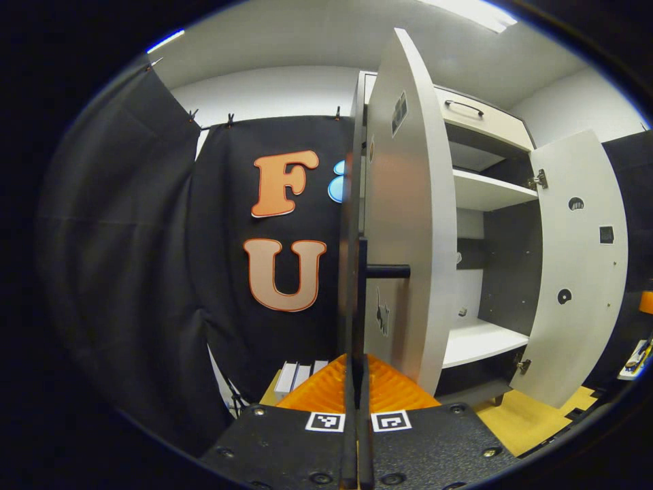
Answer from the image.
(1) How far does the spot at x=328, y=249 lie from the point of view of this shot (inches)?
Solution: I'd say 32.5 in.
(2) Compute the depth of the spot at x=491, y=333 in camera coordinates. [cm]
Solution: The depth is 45.2 cm.
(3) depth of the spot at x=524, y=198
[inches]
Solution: Around 15.3 in.
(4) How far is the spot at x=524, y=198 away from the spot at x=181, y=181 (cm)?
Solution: That's roughly 124.6 cm.
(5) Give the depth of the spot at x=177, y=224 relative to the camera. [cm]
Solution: 76.7 cm.
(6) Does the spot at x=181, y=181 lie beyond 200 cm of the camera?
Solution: no
